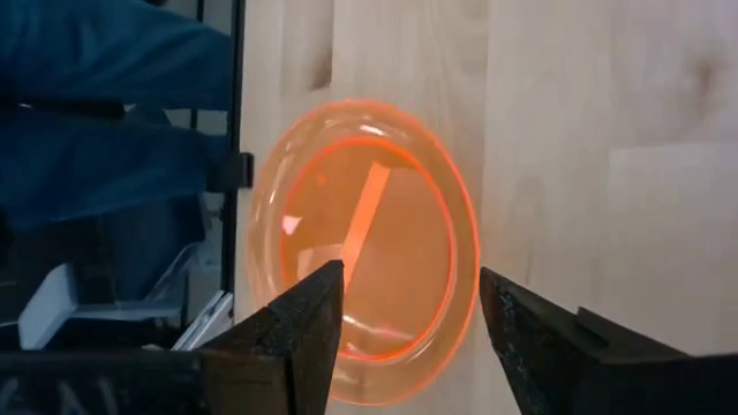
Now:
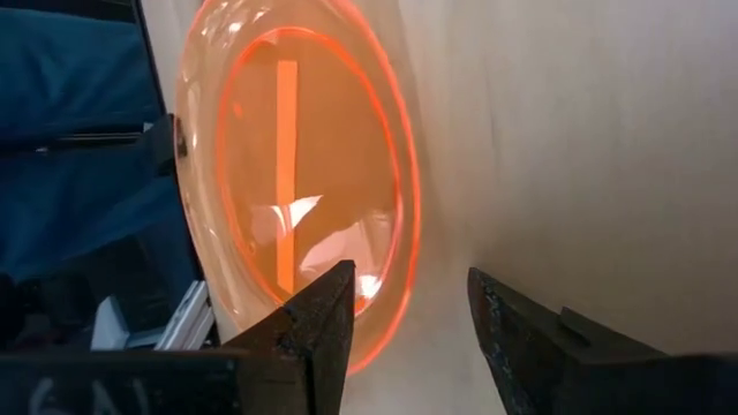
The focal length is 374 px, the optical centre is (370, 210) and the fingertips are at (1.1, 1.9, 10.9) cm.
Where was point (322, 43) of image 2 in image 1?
[417, 166]
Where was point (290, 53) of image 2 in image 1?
[387, 161]
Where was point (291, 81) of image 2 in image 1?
[380, 180]
